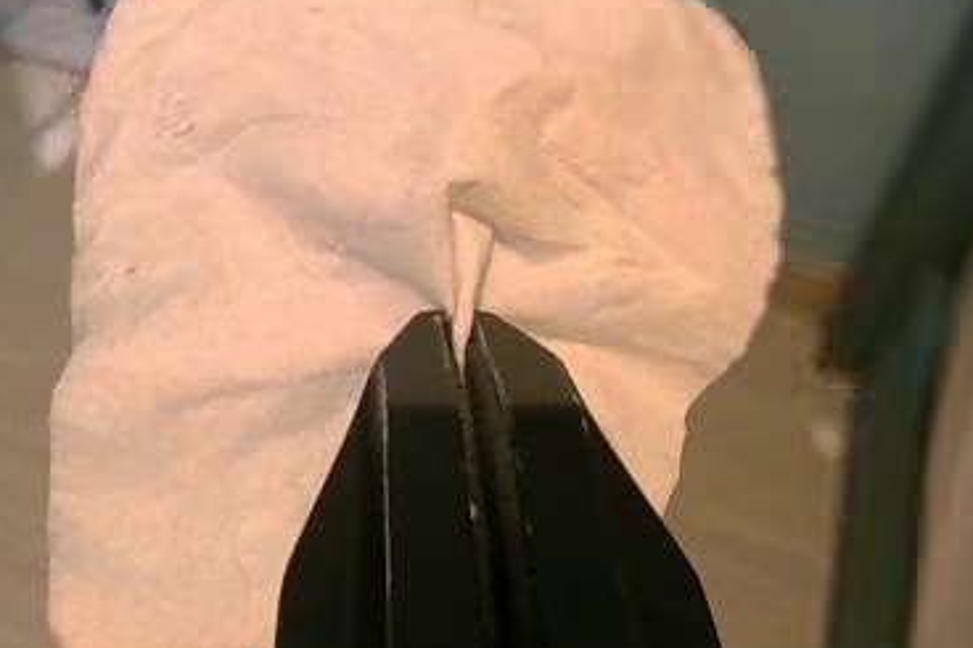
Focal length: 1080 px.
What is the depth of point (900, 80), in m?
0.937
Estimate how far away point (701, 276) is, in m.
0.135
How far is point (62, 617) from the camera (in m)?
0.120
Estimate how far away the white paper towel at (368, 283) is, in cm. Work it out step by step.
Actual size: about 8.8 cm
Opposite edges: (75, 283), (768, 283)
Size in the image = 768 - 75 = 693 px
Depth = focal length * actual size / size in the image = 1080 * 8.8 / 693 = 13.7 cm
